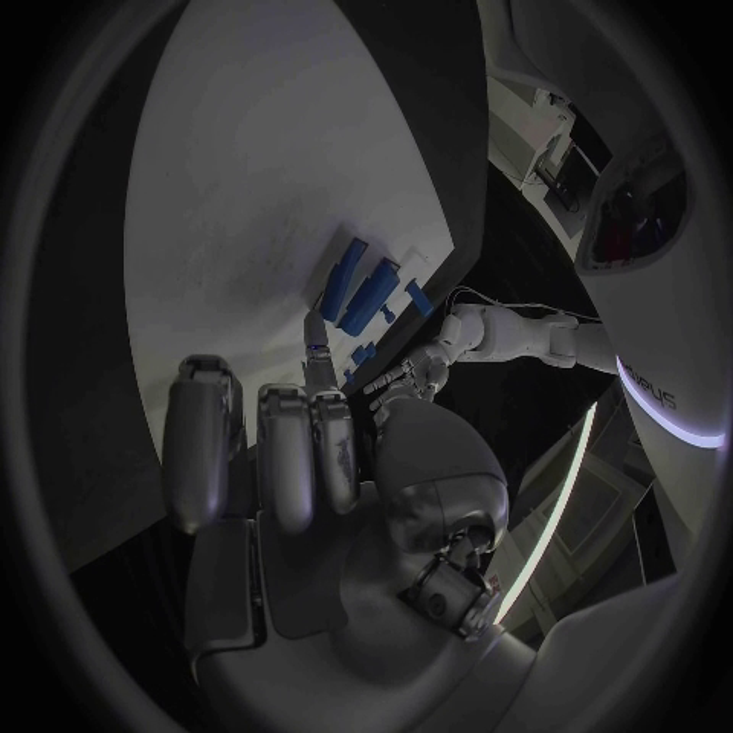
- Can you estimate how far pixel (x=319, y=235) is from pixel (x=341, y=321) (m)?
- 0.074m.
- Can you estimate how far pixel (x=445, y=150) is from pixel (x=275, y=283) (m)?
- 0.163m.
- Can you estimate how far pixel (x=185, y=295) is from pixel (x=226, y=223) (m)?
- 0.036m.
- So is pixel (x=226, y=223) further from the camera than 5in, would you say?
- No.
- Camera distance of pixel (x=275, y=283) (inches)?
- 4.8in.
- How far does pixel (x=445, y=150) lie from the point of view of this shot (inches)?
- 5.0in.
